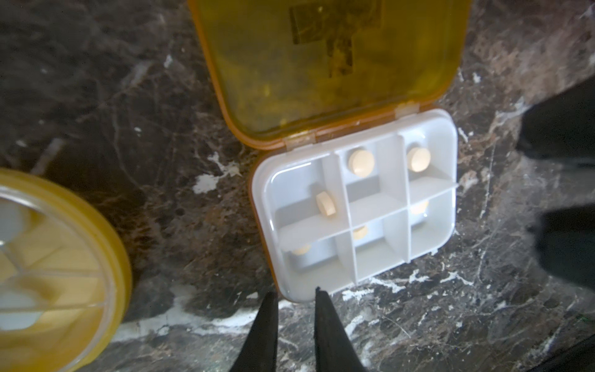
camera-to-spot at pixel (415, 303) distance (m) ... 0.136
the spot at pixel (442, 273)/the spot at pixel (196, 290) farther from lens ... spot at pixel (442, 273)
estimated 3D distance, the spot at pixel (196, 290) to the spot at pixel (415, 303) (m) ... 0.133
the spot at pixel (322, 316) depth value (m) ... 0.078
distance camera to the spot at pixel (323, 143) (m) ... 0.080
